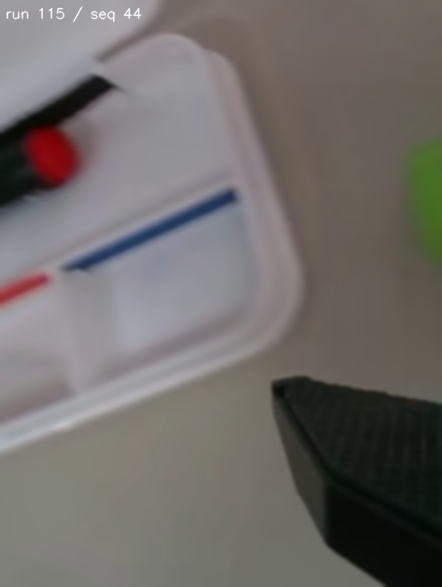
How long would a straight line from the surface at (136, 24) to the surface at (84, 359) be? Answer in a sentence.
As the crow flies, the surface at (136, 24) to the surface at (84, 359) is 9.2cm.
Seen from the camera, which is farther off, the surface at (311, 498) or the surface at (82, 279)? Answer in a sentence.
Between the surface at (311, 498) and the surface at (82, 279), the more distant from the lens is the surface at (82, 279).
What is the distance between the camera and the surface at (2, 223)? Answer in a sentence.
Relative to the camera, the surface at (2, 223) sits at a depth of 24.7cm.
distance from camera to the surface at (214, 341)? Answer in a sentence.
The z-distance from the camera to the surface at (214, 341) is 20.1cm.
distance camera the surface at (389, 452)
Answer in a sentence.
From the viewpoint of this photo, the surface at (389, 452) is 8.0cm away.
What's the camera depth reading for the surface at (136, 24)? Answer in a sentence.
From where the picture was taken, the surface at (136, 24) is about 20.8cm away.
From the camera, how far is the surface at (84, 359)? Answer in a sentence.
The image puts the surface at (84, 359) at a depth of 21.9cm.
